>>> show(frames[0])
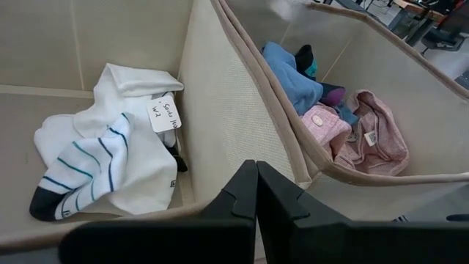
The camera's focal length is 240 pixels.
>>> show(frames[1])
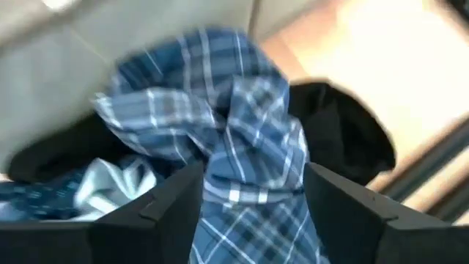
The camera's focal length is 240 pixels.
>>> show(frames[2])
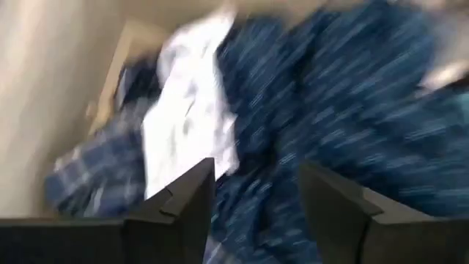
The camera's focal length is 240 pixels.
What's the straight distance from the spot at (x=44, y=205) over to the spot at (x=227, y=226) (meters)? Approximately 0.198m.
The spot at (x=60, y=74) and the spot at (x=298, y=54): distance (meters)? Approximately 0.230m.
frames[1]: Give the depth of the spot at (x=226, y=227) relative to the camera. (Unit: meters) Approximately 0.165m.
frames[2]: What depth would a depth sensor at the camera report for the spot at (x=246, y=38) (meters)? Approximately 0.227m.
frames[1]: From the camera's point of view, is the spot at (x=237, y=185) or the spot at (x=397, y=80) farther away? The spot at (x=397, y=80).
